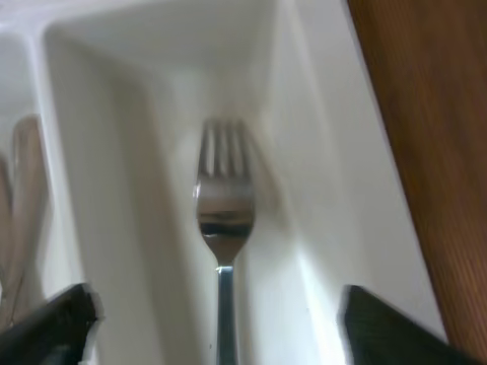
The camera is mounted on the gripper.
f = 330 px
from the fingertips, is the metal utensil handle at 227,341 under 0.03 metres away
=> nope
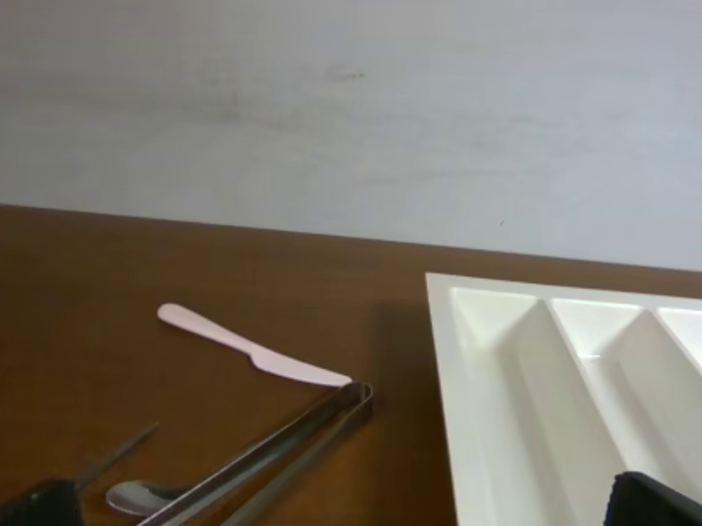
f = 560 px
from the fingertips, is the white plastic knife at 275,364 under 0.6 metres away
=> yep
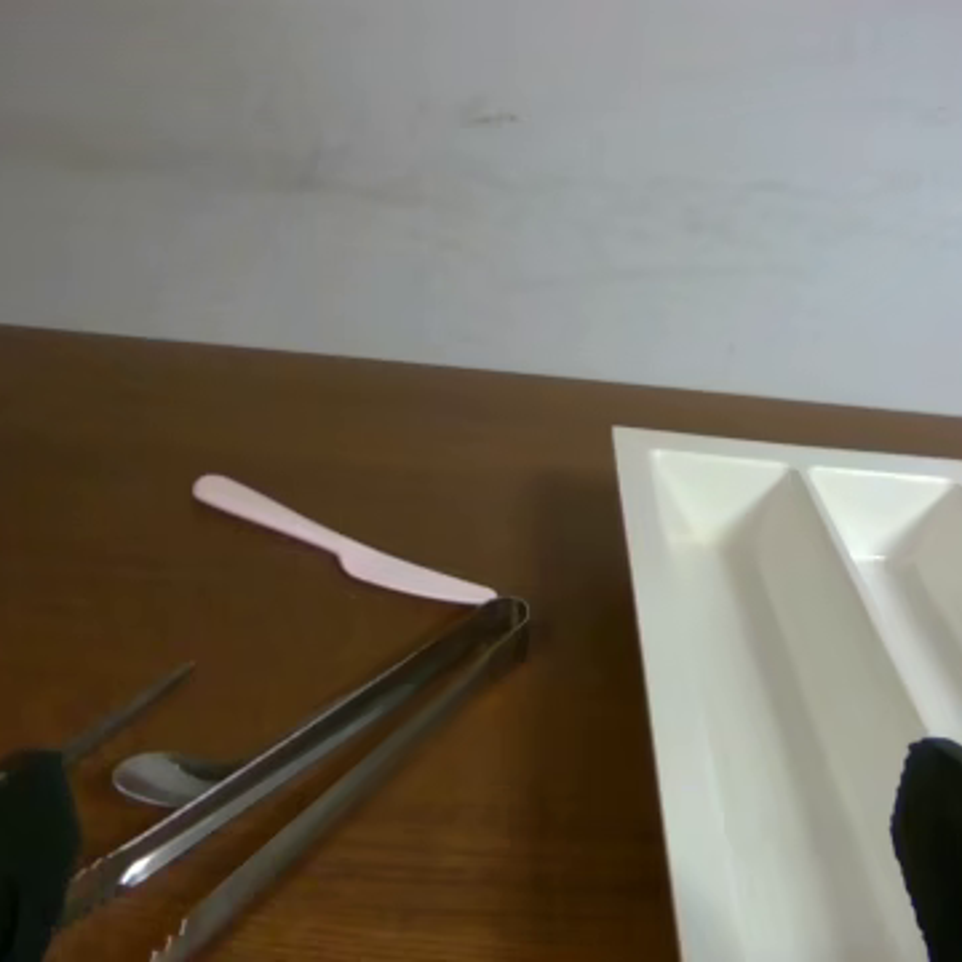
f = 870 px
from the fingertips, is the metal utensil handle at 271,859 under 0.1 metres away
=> nope
